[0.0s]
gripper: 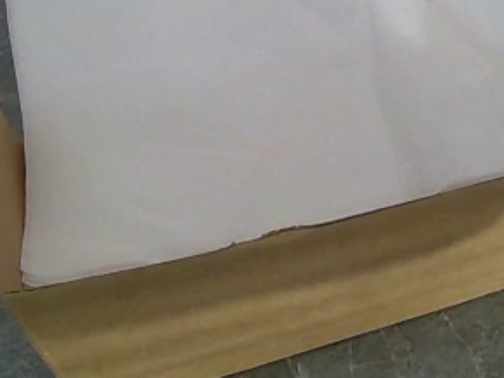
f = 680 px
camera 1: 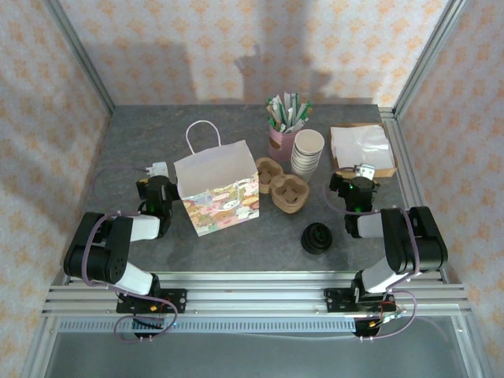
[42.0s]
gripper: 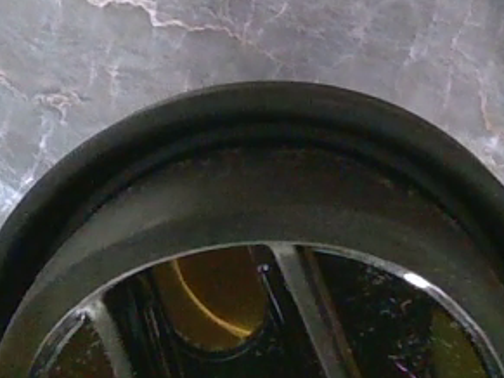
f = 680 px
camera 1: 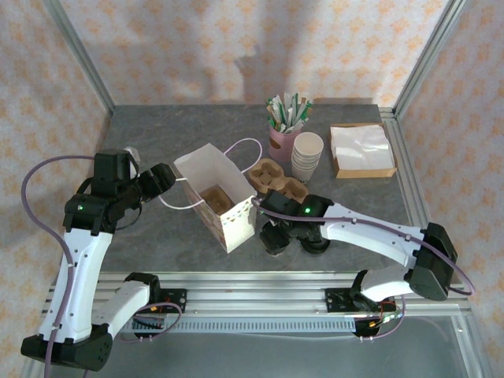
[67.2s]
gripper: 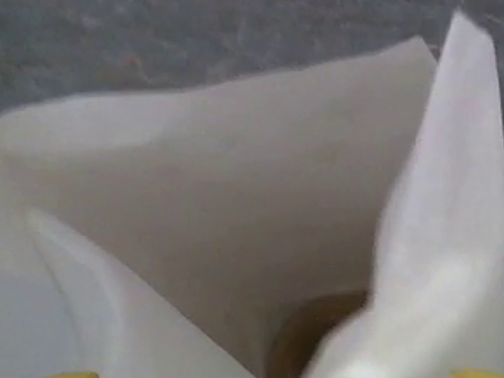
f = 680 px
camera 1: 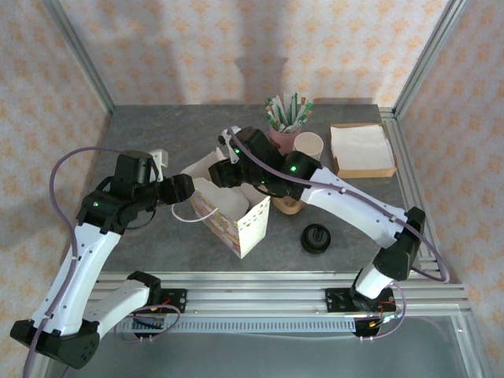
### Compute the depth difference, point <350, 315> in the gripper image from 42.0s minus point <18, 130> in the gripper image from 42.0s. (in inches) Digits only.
-4.8

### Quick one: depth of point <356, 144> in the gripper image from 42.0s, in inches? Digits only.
3.6

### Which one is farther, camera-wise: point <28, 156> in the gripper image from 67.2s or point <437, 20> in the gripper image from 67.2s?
point <437, 20> in the gripper image from 67.2s

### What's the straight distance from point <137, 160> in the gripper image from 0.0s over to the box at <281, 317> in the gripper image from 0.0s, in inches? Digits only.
1.8

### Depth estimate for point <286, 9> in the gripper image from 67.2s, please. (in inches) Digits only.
19.0

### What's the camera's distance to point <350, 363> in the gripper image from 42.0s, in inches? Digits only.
3.3

